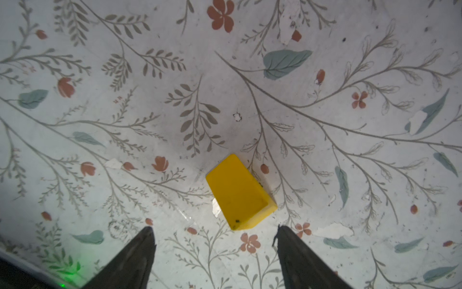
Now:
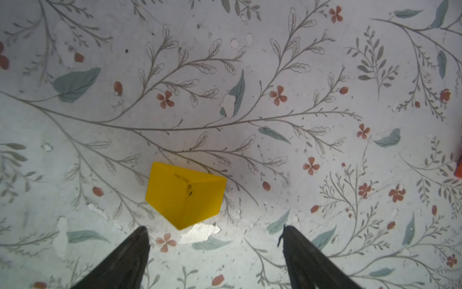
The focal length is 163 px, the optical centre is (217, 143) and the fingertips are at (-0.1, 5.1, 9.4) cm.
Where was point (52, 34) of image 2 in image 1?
[281, 5]
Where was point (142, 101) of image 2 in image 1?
[337, 96]
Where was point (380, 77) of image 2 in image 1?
out of view
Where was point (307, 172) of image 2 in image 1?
[459, 208]
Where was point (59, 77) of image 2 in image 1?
[271, 51]
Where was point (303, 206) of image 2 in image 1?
[438, 237]
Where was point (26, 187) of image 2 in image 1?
[209, 147]
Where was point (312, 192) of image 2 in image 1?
[454, 228]
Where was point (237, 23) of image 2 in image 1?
out of view
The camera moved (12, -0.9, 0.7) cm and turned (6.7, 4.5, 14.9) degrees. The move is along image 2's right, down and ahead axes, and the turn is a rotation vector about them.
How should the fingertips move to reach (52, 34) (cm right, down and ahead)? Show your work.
Same point in image 1: (281, 5)
Lens distortion: small
With the camera's turn undone = (281, 5) rotated by (-6.7, -4.5, -14.9) degrees = (231, 28)
Parallax in x = 231 - 52 = 179 px
Pixels from centre = 231 - 217 = 14 px
Depth = (focal length · move right - pixels from centre · move ahead) / parallax = (163 · 12 - 14 · 0.7) / 179 = (1956 - 9.8) / 179 = 1946.2 / 179 = 10.9 cm
Right of the camera ≈ -11.1 cm
Down from the camera ≈ -6.9 cm
Offset = (right, down, depth) - fingertips = (-11.1, -6.9, 10.9) - (-0.1, 5.1, 9.4) = (-11.0, -12.0, 1.5) cm
Would the fingertips close on that exact spot? no
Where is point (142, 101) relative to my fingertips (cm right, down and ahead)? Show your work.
Same point in image 1: (337, 96)
Lens distortion: small
With the camera's turn undone = (337, 96) rotated by (-6.7, -4.5, -14.9) degrees = (303, 93)
Parallax in x = 303 - 142 = 161 px
Pixels from centre = 303 - 217 = 86 px
Depth = (focal length · move right - pixels from centre · move ahead) / parallax = (163 · 12 - 86 · 0.7) / 161 = (1956 - 60.2) / 161 = 1895.8 / 161 = 11.8 cm
Right of the camera ≈ -5.4 cm
Down from the camera ≈ -2.8 cm
Offset = (right, down, depth) - fingertips = (-5.4, -2.8, 11.8) - (-0.1, 5.1, 9.4) = (-5.3, -7.9, 2.4) cm
Would the fingertips close on that exact spot? no
